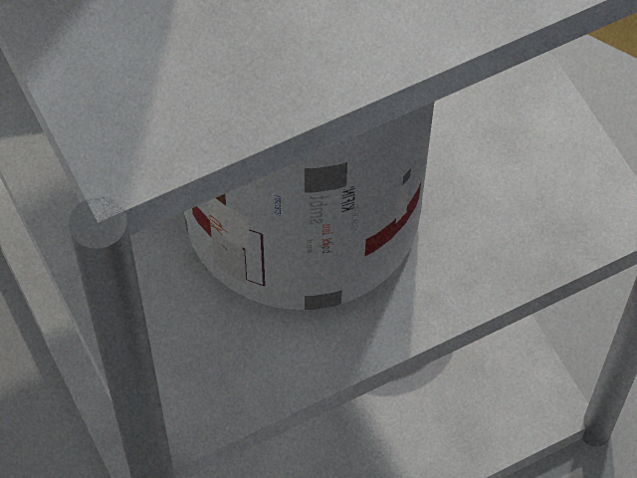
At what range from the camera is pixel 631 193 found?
25.47 inches

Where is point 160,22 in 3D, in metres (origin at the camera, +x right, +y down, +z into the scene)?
(-0.041, -0.056, 0.460)

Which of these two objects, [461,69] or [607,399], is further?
[607,399]

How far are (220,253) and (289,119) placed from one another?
16.1 cm

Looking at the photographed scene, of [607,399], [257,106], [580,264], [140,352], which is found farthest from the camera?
[607,399]

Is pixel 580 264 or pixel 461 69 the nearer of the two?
pixel 461 69

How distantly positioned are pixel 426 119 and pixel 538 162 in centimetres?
11.0

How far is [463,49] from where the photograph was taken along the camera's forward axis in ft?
1.499

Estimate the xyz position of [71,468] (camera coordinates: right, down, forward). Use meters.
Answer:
(-0.112, 0.104, 0.804)

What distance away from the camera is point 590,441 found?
31.76 inches

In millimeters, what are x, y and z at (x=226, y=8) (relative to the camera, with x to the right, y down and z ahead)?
(-24, -60, 462)

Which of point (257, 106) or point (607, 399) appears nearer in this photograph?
point (257, 106)

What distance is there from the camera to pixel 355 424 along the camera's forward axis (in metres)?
0.800

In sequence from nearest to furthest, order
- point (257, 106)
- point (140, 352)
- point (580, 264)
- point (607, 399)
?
point (257, 106), point (140, 352), point (580, 264), point (607, 399)

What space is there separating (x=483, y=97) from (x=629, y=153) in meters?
0.236

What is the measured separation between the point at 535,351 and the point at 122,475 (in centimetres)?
19.7

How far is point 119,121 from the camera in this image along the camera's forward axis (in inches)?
17.56

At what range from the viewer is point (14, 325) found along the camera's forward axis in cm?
83.6

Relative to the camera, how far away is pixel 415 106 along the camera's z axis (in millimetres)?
462

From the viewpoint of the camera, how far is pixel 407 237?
0.615 meters

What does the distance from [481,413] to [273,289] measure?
22.5 centimetres

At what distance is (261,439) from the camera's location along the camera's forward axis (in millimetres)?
612

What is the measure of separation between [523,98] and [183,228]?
0.137 meters
